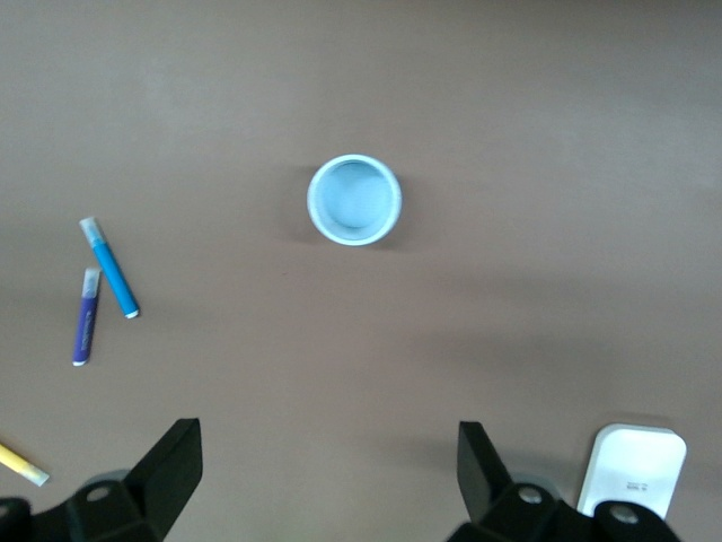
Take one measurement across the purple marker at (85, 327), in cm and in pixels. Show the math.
True size ≈ 13.3 cm
Edges: (80, 365), (94, 267)
Apparent size = sqrt((94 - 80)^2 + (365 - 267)^2) = 99 px
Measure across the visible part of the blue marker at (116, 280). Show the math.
True size ≈ 13.4 cm
Edges: (85, 218), (134, 316)
Apparent size = sqrt((134 - 85)^2 + (316 - 218)^2) = 110 px
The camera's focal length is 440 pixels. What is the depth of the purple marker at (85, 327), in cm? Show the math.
Distance from the camera = focal length * true size / apparent size = 440 * 13.3 / 99 = 59.1 cm
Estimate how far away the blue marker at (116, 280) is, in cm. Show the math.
Distance from the camera = focal length * true size / apparent size = 440 * 13.4 / 110 = 53.6 cm
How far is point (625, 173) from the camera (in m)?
0.523
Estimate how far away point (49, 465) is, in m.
0.611
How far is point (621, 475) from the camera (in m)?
0.596
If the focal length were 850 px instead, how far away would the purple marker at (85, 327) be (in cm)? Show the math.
Distance from the camera = focal length * true size / apparent size = 850 * 13.3 / 99 = 114.2 cm
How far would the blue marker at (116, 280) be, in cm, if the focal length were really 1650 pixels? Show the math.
Distance from the camera = focal length * true size / apparent size = 1650 * 13.4 / 110 = 201.0 cm
